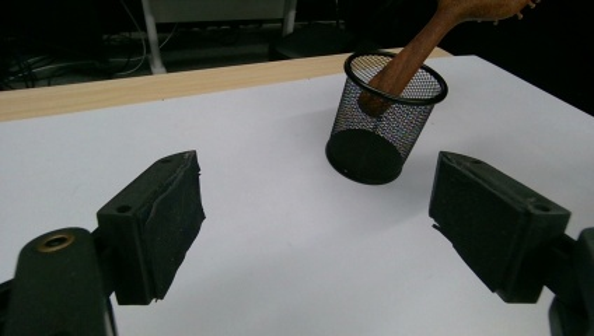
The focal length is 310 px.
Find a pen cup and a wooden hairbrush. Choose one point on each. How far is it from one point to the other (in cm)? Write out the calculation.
Pen cup: at (371, 140), depth ≈ 26.7 cm
Wooden hairbrush: at (413, 59), depth ≈ 26.0 cm
Offset across the image ≈ 7.7 cm
Depth offset = 26.7 - 26.0 = 0.7 cm
Total distance = sqrt(offset across the image^2 + depth offset^2) = sqrt(7.7^2 + 0.7^2) = 7.7 cm
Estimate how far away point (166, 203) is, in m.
0.076
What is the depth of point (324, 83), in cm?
43.5
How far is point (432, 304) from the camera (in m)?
0.221
